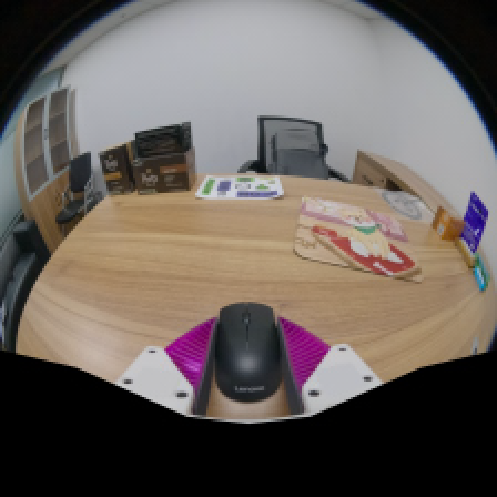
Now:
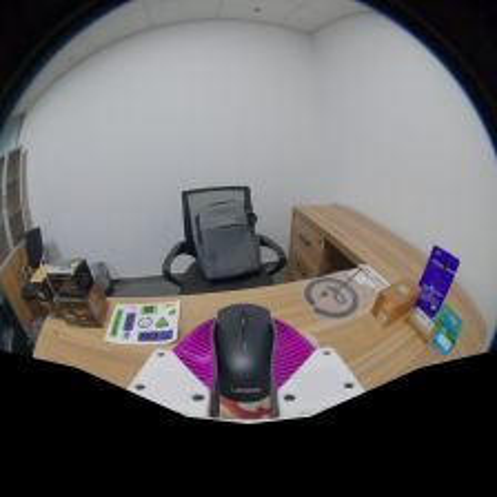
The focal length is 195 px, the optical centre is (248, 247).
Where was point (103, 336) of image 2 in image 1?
[191, 195]
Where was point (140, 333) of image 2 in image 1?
[239, 192]
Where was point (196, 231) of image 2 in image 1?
[270, 150]
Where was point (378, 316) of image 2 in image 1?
[437, 227]
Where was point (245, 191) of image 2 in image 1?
[316, 126]
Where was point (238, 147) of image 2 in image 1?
[309, 91]
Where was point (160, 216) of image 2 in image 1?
[228, 142]
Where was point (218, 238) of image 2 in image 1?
[292, 158]
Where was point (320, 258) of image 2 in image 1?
hidden
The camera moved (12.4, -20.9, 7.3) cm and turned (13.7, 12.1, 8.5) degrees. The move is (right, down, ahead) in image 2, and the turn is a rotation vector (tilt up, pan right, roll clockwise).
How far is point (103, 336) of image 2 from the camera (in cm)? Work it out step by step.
In image 1: (191, 195)
Lens distortion: too large to triangulate
Depth by eye ≈ 33.0 cm
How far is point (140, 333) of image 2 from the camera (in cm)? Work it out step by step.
In image 1: (239, 192)
Lens distortion: too large to triangulate
Depth by eye ≈ 36.4 cm
